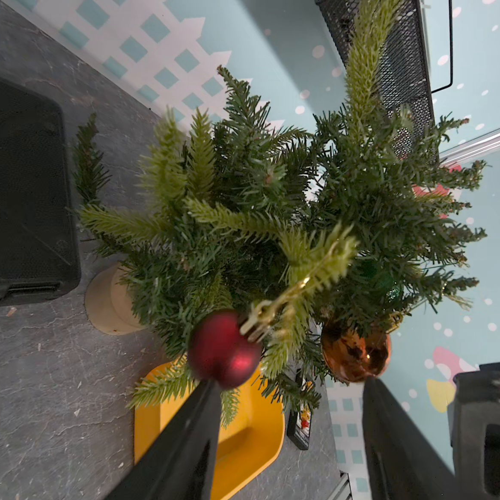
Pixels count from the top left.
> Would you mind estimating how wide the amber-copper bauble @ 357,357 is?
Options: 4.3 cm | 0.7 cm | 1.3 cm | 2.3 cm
4.3 cm
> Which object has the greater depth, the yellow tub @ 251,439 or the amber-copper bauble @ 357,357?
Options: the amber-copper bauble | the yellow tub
the yellow tub
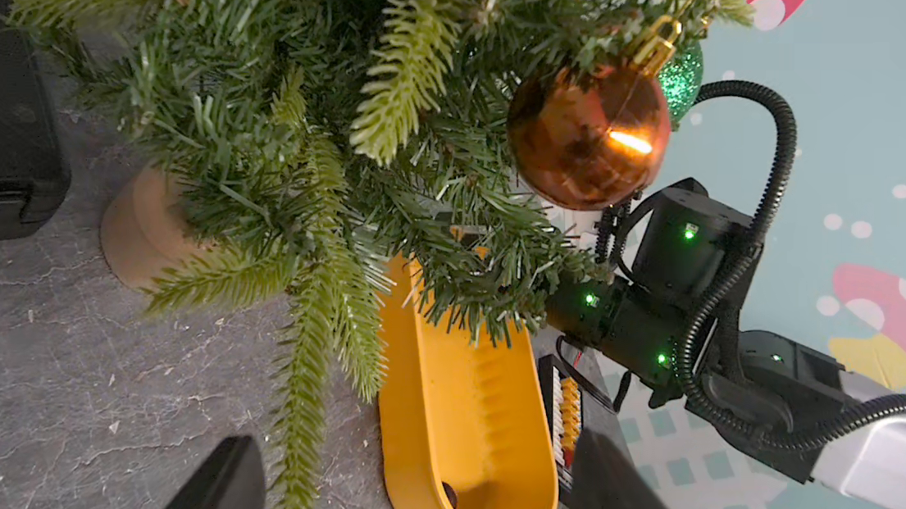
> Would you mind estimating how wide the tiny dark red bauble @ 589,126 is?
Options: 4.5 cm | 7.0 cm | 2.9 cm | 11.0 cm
4.5 cm
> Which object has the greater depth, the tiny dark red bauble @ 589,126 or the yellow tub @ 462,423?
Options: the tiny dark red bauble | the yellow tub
the yellow tub
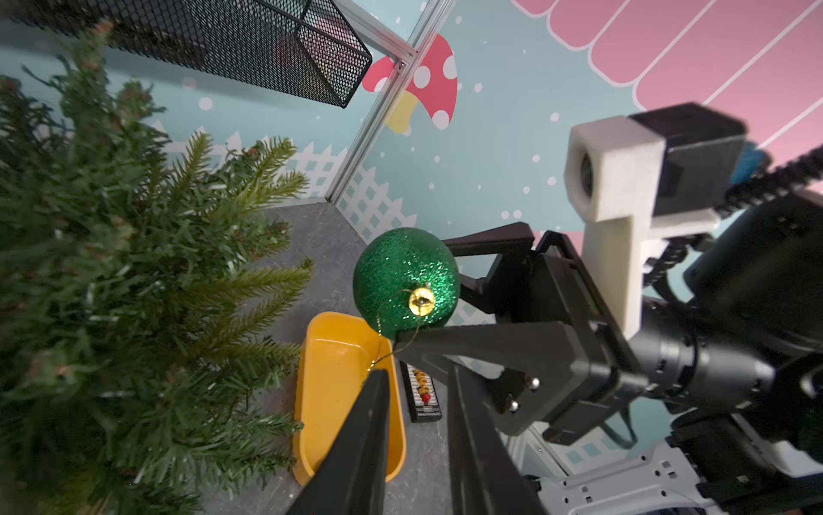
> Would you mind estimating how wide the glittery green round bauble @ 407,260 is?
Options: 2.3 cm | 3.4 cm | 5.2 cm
5.2 cm
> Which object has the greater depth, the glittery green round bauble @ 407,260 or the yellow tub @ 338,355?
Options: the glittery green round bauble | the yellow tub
the yellow tub
